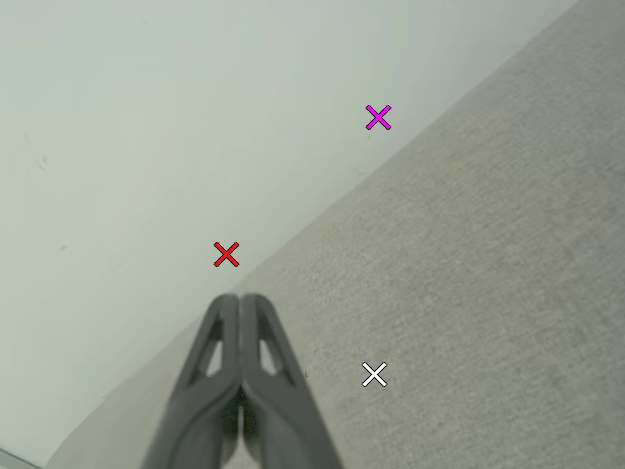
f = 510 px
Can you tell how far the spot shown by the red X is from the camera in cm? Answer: 71.9
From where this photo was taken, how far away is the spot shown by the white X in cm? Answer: 28.3
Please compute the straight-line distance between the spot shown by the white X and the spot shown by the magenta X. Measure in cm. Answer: 40.2
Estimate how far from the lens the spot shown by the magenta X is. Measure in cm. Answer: 62.2
